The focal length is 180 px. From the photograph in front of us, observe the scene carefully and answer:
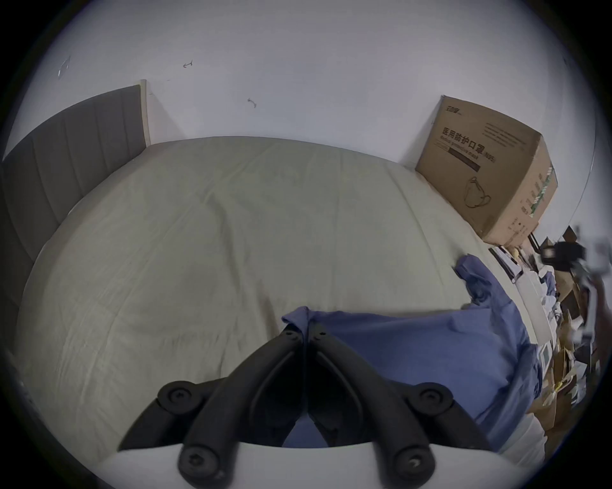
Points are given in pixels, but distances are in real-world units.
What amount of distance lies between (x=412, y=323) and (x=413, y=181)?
686mm

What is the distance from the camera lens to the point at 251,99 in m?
0.61

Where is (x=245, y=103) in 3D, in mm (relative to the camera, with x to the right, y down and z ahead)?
(-272, -636, 617)

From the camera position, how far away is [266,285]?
22.3 centimetres

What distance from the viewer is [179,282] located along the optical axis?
0.20 m

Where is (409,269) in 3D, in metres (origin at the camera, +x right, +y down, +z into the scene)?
(0.181, 0.043, 0.285)

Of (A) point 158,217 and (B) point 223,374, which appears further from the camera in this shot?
(A) point 158,217

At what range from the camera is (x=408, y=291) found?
0.25m

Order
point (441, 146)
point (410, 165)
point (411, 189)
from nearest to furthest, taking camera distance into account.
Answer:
point (411, 189), point (441, 146), point (410, 165)

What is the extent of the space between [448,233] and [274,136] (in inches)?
31.70

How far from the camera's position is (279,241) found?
0.919 ft

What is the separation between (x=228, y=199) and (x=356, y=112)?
0.74 metres

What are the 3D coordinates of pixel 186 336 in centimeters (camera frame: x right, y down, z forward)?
(-13.4, 10.2, 15.6)

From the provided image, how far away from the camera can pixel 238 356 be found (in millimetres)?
157

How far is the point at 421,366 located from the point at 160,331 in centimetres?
30.9

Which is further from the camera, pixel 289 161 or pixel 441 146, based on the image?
pixel 441 146

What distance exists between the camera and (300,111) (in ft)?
2.20

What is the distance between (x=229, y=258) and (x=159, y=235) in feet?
0.48

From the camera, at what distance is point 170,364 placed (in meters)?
0.13

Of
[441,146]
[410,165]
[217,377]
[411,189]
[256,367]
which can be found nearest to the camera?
[256,367]

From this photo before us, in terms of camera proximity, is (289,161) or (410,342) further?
(289,161)

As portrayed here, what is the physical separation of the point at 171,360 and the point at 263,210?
11.05 inches

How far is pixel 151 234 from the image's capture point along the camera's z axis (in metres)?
0.24
